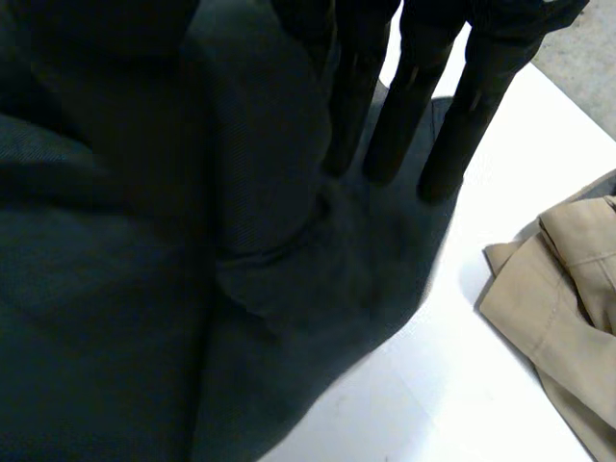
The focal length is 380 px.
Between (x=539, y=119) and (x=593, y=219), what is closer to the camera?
(x=593, y=219)

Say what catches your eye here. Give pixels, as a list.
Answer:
- dark cloth (145, 290)

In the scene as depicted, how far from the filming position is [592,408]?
188mm

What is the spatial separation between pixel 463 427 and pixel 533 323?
70 mm

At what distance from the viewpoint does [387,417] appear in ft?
0.55

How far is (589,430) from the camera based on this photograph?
0.20 m

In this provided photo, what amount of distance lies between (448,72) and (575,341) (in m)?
0.29

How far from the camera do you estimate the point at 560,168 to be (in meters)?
0.38

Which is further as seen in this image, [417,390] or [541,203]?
[541,203]

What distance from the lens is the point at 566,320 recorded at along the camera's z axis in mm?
206

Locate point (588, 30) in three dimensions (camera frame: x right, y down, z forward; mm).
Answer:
(377, -262, 499)

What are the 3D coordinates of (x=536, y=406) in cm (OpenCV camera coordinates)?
(12.6, 9.7, 20.3)

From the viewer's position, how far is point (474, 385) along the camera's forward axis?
196 millimetres

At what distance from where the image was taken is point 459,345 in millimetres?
206

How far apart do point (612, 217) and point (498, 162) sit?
10.9 centimetres

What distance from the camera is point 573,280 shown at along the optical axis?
24.6cm

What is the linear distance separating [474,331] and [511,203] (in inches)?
5.43

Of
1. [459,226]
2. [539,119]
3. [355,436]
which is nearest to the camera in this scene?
[355,436]
